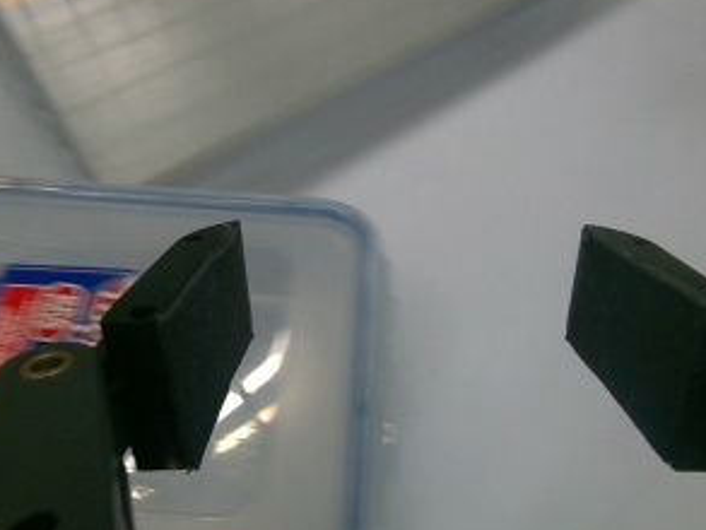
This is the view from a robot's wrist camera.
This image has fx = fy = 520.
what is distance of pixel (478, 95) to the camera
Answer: 31.7 cm
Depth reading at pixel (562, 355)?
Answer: 22.6 cm
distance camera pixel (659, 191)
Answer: 28.1 cm
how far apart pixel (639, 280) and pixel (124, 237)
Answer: 22.8 cm
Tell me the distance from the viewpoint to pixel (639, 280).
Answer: 8.6 cm
